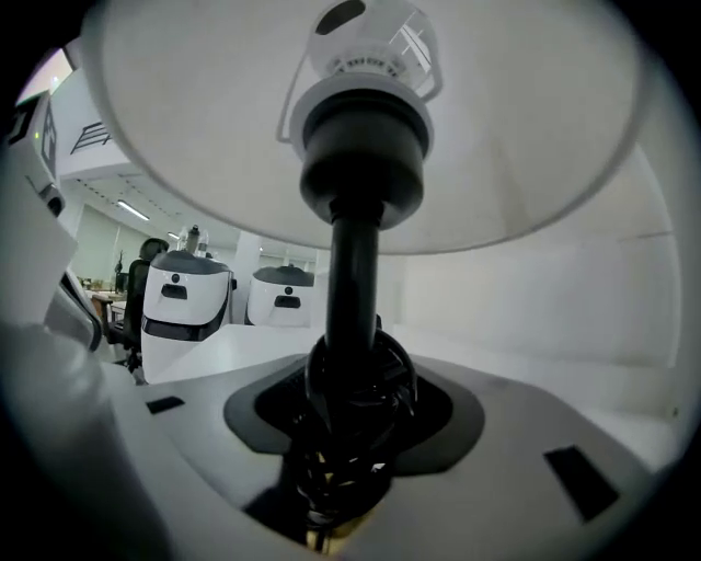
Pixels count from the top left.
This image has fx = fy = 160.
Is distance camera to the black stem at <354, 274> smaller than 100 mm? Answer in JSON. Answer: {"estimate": true}
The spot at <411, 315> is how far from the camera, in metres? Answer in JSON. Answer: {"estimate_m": 0.523}
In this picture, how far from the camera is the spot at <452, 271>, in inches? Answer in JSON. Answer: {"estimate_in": 15.8}
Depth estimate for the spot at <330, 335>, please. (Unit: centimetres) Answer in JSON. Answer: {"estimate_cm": 6.8}
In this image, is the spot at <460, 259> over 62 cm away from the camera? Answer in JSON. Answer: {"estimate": false}
